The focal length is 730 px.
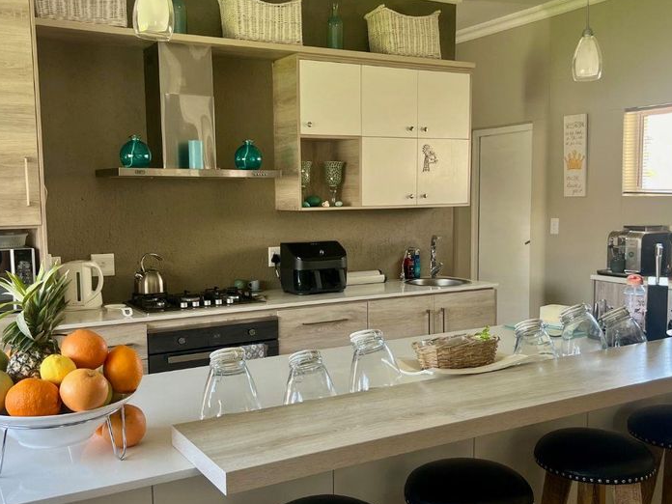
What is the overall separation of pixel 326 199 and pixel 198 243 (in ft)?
2.92

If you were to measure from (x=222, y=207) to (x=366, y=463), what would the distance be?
8.43 ft

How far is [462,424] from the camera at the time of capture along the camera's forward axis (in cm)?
164

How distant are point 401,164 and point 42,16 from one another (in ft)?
7.18

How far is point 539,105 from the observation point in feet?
18.8

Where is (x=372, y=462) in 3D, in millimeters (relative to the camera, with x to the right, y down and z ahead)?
(102, 595, 2030)

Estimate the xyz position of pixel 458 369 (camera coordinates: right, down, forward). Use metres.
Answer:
(0.35, 0.34, 2.07)

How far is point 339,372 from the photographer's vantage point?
2307mm

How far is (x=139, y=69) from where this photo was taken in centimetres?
401

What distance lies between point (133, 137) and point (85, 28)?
58 cm

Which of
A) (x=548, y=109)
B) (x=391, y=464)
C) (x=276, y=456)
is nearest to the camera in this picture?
(x=276, y=456)

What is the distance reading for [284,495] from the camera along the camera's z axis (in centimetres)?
184

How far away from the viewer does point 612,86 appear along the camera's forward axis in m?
5.12

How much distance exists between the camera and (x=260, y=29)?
405 centimetres

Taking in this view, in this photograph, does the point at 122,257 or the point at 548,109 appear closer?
the point at 122,257

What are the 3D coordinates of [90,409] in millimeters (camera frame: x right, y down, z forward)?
(-517, 332, 1512)

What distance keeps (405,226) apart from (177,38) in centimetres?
204

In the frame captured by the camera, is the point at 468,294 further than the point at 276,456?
Yes

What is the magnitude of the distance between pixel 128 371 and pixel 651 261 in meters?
3.75

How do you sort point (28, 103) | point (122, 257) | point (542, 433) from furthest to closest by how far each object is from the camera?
1. point (122, 257)
2. point (28, 103)
3. point (542, 433)

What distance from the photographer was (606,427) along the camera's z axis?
262cm

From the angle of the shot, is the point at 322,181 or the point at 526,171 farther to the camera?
the point at 526,171

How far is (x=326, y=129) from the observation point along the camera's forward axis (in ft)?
14.0
